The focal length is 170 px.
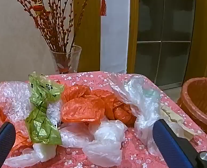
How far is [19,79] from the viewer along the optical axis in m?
0.98

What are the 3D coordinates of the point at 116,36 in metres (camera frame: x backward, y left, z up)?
(-1.044, -0.090, 0.310)

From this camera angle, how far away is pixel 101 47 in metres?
1.05

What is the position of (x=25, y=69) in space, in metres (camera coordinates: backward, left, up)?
(-0.962, 0.489, 0.089)

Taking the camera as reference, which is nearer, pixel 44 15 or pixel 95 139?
pixel 95 139

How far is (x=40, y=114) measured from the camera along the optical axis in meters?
0.27

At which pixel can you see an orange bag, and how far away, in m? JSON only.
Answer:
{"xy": [85, 107], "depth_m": 0.302}

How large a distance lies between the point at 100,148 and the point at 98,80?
286 millimetres

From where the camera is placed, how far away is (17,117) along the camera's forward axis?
247 mm

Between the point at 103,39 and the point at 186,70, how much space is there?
1.27m

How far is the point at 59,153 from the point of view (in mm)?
257

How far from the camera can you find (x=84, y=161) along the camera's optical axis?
249 mm

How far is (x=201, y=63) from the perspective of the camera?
1.57 metres

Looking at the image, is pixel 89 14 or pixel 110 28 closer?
pixel 89 14

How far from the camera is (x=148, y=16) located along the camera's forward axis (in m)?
1.38

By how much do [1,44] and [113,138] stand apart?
911 millimetres

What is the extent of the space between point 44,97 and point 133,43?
2.988 ft
